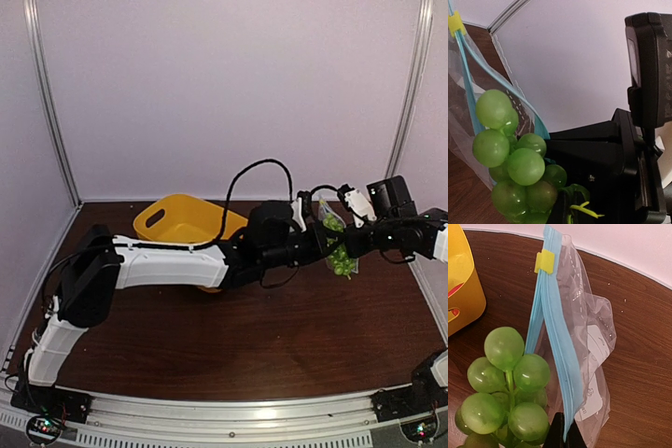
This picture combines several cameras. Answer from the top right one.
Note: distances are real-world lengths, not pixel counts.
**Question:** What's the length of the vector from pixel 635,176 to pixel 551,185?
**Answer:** 51 millimeters

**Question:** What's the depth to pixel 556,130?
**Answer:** 506 millimeters

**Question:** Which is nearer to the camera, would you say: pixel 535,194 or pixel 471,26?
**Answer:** pixel 535,194

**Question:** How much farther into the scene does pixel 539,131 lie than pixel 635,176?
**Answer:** 34 millimeters

